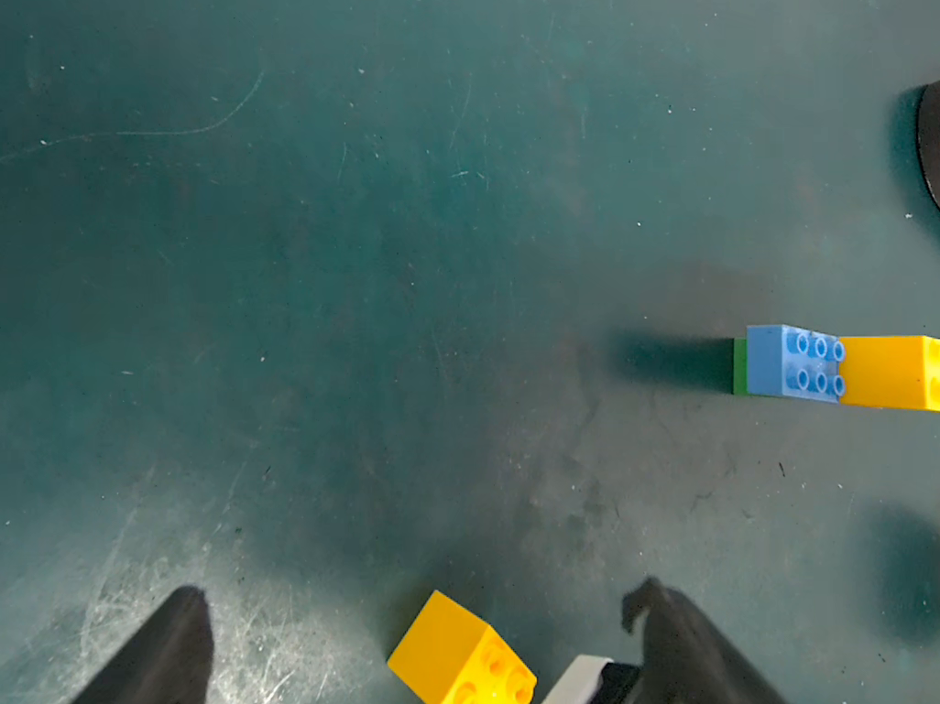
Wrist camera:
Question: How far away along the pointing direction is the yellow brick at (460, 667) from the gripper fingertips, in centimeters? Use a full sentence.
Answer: The axial distance from the jaws to the yellow brick at (460, 667) is 7.1 cm.

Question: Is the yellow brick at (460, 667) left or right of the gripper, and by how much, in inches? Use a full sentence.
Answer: The horizontal offset in the image from the tool tip to the yellow brick at (460, 667) is 0.5 in to the right.

